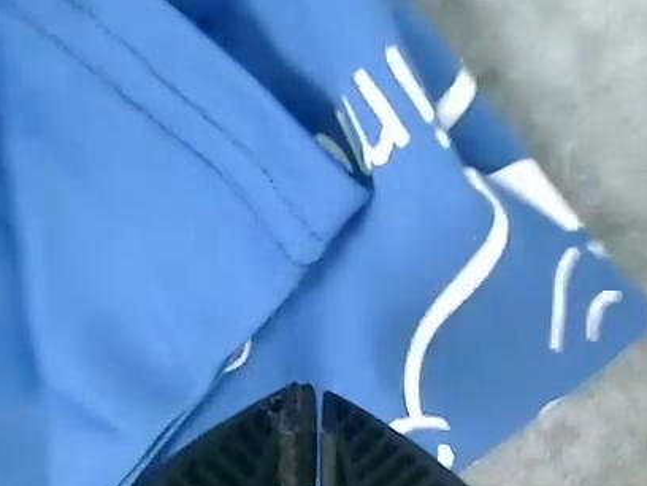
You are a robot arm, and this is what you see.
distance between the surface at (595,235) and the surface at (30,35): 13.0 cm
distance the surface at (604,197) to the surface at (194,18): 9.6 cm
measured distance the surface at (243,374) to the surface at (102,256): 4.4 cm
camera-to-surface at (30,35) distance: 15.6 cm
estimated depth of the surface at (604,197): 15.8 cm
